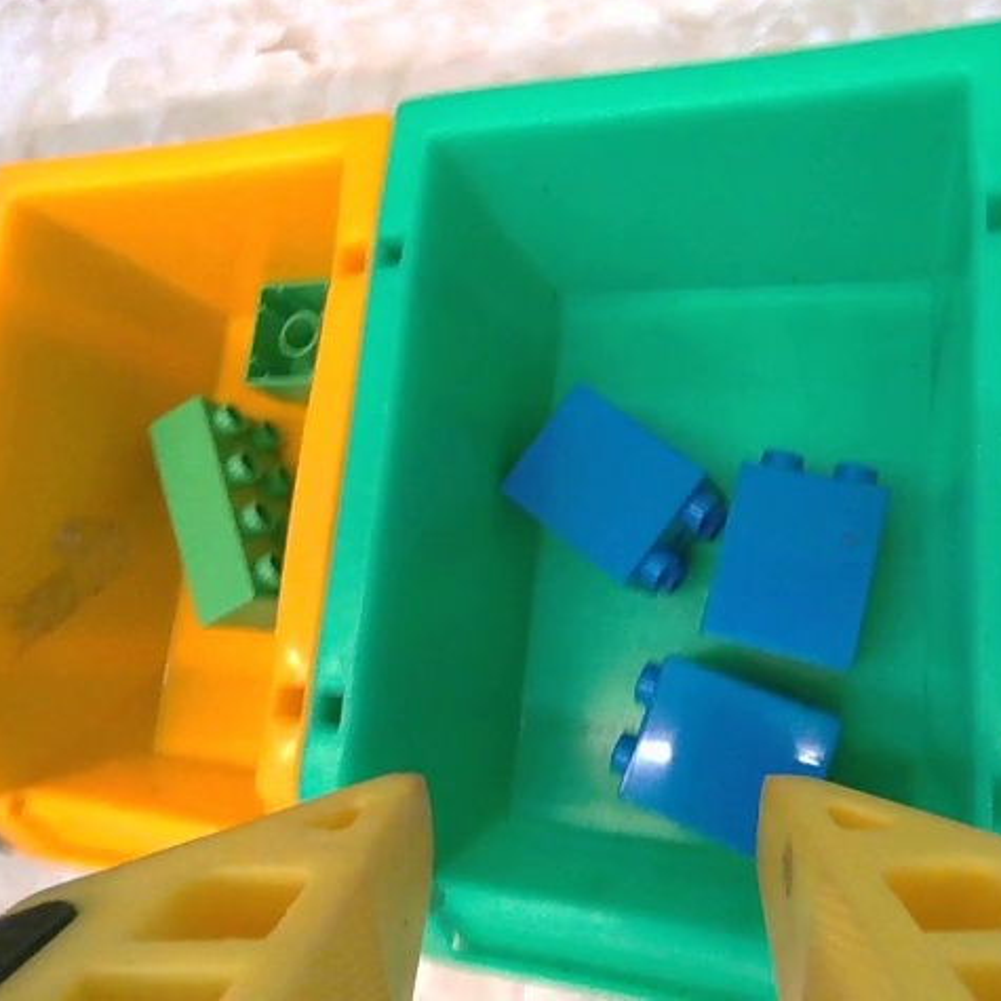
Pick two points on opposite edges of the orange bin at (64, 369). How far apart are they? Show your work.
True size: about 18.5 cm
Edge pixels: (75, 864), (175, 146)
Apparent size = sqrt((175 - 75)^2 + (864 - 146)^2) = 725 px
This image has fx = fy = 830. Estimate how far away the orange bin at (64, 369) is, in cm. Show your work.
Distance = focal length * true size / apparent size = 830 * 18.5 / 725 = 21.2 cm
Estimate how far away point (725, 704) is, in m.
0.171
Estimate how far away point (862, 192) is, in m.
0.168
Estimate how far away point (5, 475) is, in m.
0.208
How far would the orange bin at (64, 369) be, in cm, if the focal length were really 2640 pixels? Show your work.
Distance = focal length * true size / apparent size = 2640 * 18.5 / 725 = 67.4 cm
